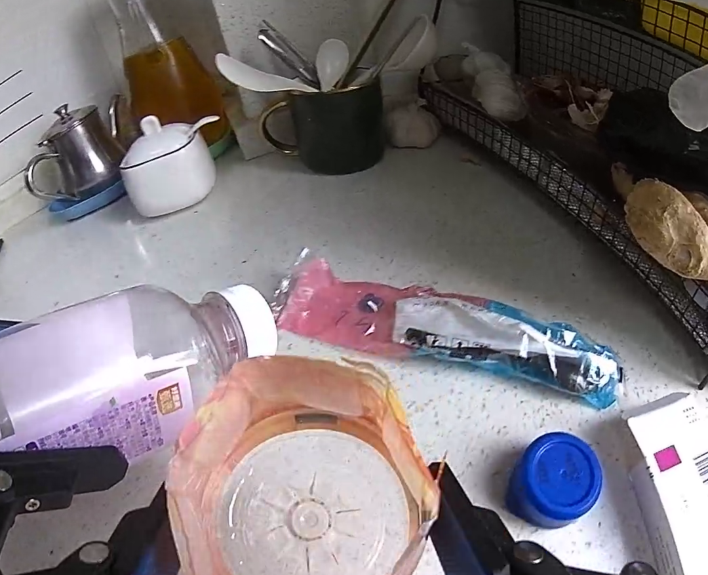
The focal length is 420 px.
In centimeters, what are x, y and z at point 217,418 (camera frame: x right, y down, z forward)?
(-2.9, 2.7, 8.2)

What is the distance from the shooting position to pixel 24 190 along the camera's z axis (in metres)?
0.41

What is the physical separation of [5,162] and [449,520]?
600 millimetres

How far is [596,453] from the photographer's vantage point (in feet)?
0.56

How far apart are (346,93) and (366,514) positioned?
313mm

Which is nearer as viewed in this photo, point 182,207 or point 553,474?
point 553,474

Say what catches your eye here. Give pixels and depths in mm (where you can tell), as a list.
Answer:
- steel pot (79, 154): 363 mm
- white sugar pot (167, 169): 319 mm
- black wire rack (582, 198)
- blue cap (556, 477): 150 mm
- white box (696, 510)
- clear bottle (84, 367)

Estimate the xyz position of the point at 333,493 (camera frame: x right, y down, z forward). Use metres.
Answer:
(-0.004, 0.045, 0.083)

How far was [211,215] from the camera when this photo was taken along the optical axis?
1.126 feet

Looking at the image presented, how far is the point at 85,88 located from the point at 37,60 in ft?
0.26

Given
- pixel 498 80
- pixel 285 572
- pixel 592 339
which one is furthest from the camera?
pixel 498 80

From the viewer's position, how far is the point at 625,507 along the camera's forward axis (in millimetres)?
148

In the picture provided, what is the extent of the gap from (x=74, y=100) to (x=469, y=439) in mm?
542

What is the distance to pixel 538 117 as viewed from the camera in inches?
11.36

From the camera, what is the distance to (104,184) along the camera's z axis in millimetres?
387

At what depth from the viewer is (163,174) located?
32.0cm

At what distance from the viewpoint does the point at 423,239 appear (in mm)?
291

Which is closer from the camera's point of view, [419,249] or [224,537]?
[224,537]
